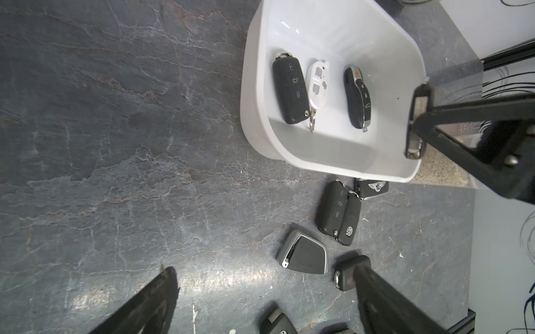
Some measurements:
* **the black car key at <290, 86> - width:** 33 mm
